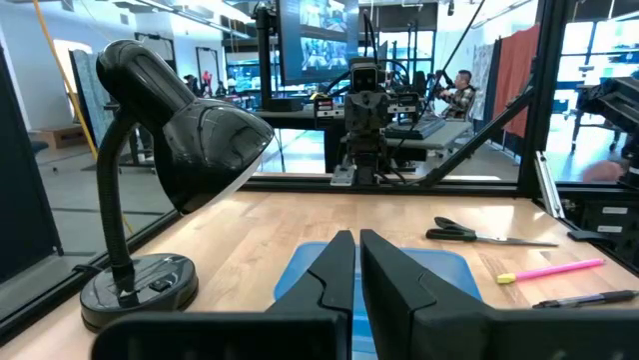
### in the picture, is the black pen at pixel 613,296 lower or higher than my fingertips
The black pen at pixel 613,296 is lower in the picture.

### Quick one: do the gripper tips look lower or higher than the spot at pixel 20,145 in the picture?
The gripper tips are lower in the picture.

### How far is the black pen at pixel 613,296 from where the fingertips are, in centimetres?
It measures 43.5 cm.

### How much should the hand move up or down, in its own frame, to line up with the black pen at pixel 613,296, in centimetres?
The gripper should go 19.5 cm down.

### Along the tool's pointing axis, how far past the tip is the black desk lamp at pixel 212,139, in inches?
8.6 in along the approach axis.

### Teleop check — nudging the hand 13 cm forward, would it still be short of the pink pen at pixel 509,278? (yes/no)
Yes.

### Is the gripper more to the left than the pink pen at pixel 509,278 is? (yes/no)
Yes.

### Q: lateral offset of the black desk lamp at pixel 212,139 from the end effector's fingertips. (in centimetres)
Estimate: 12.0 cm to the left.

